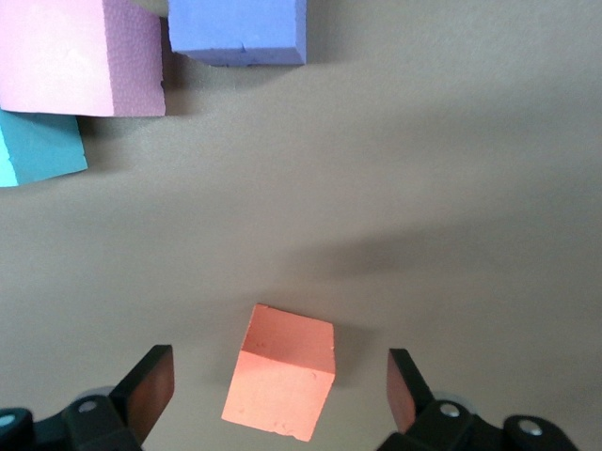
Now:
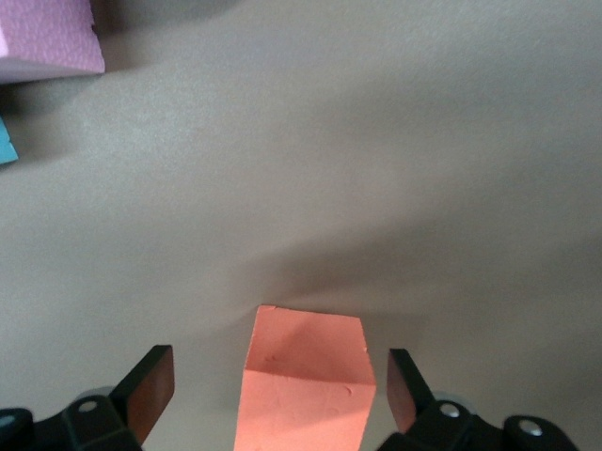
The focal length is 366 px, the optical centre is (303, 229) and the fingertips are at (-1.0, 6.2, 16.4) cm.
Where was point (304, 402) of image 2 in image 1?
[281, 381]
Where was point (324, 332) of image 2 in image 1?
[303, 330]
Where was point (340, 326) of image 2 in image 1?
[316, 328]
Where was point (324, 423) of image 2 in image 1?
[294, 398]
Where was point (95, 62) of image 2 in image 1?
[159, 108]
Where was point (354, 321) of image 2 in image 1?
[327, 325]
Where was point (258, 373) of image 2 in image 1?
[250, 354]
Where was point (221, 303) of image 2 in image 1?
[226, 297]
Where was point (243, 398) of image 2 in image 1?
[236, 371]
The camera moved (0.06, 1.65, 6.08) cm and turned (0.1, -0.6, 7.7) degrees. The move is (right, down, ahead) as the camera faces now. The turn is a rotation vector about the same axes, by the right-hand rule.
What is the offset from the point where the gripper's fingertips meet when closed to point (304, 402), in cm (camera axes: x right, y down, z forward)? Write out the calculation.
Match in image 1: (281, 381)
Lens distortion: small
With the camera's turn undone = (281, 381) rotated by (-0.1, 0.6, -7.7) degrees = (305, 383)
Parallax in y = 383 - 402 = -19 px
Pixels from centre = 383 - 229 = 154 px
Depth = (focal length · move down - pixels from centre · move ahead) / parallax = (366 · 1.65 - 154 · 6.08) / (-19) = (603.9 - 936.32) / (-19) = -332.42 / (-19) = 17.5 cm
Right of the camera = (x - centre x) · depth / focal length = (304 - 303) · 17.5 / 366 = 0.0 cm
Down from the camera = (y - centre y) · depth / focal length = (402 - 229) · 17.5 / 366 = 8.3 cm
Offset = (right, down, depth) - fingertips = (0.0, 8.3, 17.5) - (-1.0, 6.2, 16.4) = (1.0, 2.1, 1.1) cm
Would closing now pinch that exact spot? no
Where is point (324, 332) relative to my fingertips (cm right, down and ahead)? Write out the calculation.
Match in image 1: (303, 330)
Lens distortion: small
With the camera's turn undone = (303, 330) rotated by (-0.1, 0.6, -7.7) degrees = (320, 330)
Parallax in x = 320 - 324 = -4 px, too small to triangulate
Depth by eye ≈ 20.1 cm
Right of the camera = (x - centre x) · depth / focal length = (324 - 303) · 20.1 / 366 = 1.2 cm
Down from the camera = (y - centre y) · depth / focal length = (332 - 229) · 20.1 / 366 = 5.7 cm
Offset = (right, down, depth) - fingertips = (1.2, 5.7, 20.1) - (-1.0, 6.2, 16.4) = (2.2, -0.5, 3.7) cm
Would closing now pinch that exact spot? no
